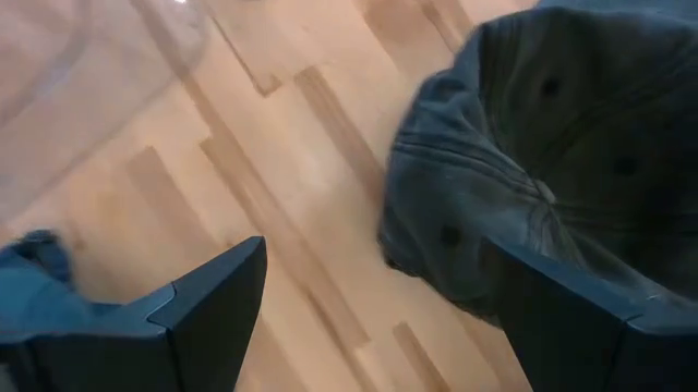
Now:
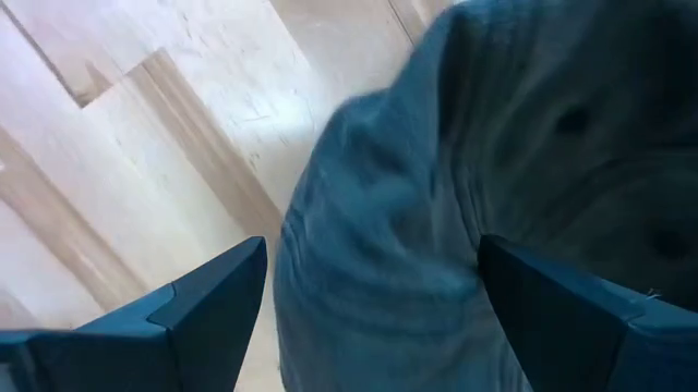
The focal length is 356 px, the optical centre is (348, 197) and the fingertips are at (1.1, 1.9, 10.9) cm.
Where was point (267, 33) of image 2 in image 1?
[375, 55]
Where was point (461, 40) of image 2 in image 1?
[486, 39]
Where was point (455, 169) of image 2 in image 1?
[489, 114]
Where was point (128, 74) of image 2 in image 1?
[293, 78]
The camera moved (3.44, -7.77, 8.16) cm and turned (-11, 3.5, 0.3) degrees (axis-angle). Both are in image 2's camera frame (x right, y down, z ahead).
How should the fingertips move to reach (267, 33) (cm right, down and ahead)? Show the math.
Same point in image 1: (375, 55)
Lens distortion: small
Corrected for the turn = (375, 55) rotated by (11, -3.5, -0.3) degrees = (354, -31)
Shift in x = 354 - 267 = 87 px
Pixels from centre = 354 - 348 = 6 px
Depth = (focal length * move right - pixels from centre * move ahead) / shift = (356 * 3.44 - 6 * 8.16) / 87 = (1224.64 - 48.96) / 87 = 1175.68 / 87 = 13.5 cm
Right of the camera = (x - centre x) * depth / focal length = (267 - 348) * 13.5 / 356 = -3.1 cm
Down from the camera = (y - centre y) * depth / focal length = (33 - 197) * 13.5 / 356 = -6.2 cm
From the fingertips = (right, down, depth) - fingertips = (-3.1, -6.2, 13.5) - (1.1, 1.9, 10.9) = (-4.2, -8.1, 2.6) cm
Would the fingertips close on that exact spot? no
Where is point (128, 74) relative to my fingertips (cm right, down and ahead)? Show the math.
Same point in image 1: (293, 78)
Lens distortion: small
Corrected for the turn = (293, 78) rotated by (11, -3.5, -0.3) degrees = (264, -6)
Shift in x = 264 - 128 = 136 px
Pixels from centre = 264 - 348 = -84 px
Depth = (focal length * move right - pixels from centre * move ahead) / shift = (356 * 3.44 - (-84) * 8.16) / 136 = (1224.64 - (-685.44)) / 136 = 1910.08 / 136 = 14.0 cm
Right of the camera ~ -8.8 cm
Down from the camera ~ -4.9 cm
From the fingertips = (right, down, depth) - fingertips = (-8.8, -4.9, 14.0) - (1.1, 1.9, 10.9) = (-9.9, -6.8, 3.1) cm
Would the fingertips close on that exact spot? no
